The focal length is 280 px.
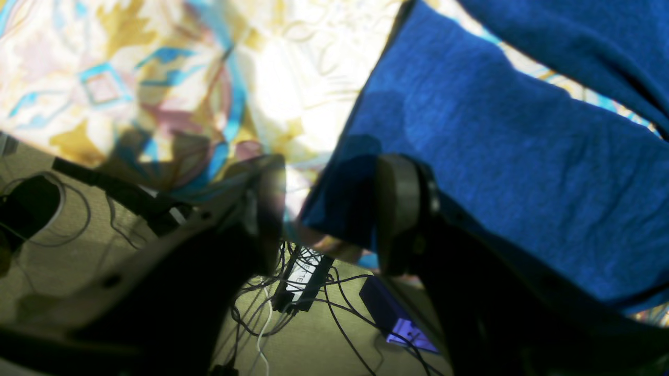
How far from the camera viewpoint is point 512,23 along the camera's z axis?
5.08 inches

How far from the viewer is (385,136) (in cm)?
12.2

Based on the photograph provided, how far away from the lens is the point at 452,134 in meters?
0.13

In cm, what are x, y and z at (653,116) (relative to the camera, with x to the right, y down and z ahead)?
(18.8, -4.4, 16.6)

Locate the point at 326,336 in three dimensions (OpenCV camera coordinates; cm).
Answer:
(-4.7, 51.2, 99.6)

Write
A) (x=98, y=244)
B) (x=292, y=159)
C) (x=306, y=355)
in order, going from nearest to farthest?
(x=292, y=159)
(x=98, y=244)
(x=306, y=355)

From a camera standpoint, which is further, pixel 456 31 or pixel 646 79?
pixel 646 79

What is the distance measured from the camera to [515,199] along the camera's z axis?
14.8 cm

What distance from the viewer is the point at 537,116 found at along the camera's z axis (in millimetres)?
143

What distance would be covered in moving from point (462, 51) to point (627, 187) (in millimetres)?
143

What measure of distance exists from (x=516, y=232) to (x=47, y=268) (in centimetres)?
105.0

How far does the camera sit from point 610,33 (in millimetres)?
146

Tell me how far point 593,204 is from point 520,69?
0.10 meters

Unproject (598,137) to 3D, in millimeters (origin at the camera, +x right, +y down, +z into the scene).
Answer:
(144, -30, 157)

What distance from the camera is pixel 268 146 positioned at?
10.9 cm

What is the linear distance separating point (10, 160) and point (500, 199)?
3.243ft

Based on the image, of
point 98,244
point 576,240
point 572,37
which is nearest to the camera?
point 572,37

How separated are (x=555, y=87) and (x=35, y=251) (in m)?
1.08

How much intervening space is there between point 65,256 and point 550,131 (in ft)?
3.40

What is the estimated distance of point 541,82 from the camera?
141 millimetres

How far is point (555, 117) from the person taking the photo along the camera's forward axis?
0.15 meters

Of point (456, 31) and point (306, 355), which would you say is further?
point (306, 355)

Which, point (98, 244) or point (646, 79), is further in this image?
point (98, 244)
